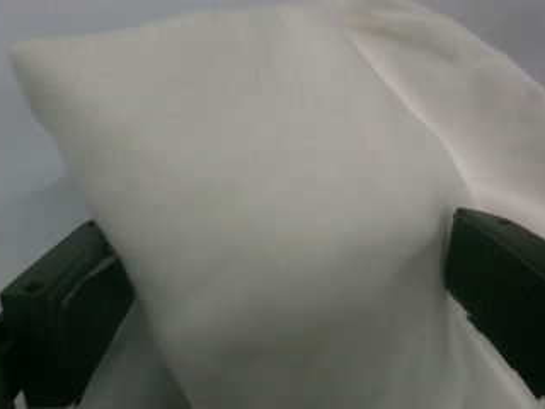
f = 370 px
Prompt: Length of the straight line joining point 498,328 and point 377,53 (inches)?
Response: ~5.6 in

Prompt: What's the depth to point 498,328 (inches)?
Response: ~3.2 in

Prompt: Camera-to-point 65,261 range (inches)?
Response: ~2.7 in

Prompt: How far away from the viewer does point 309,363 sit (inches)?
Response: ~3.6 in

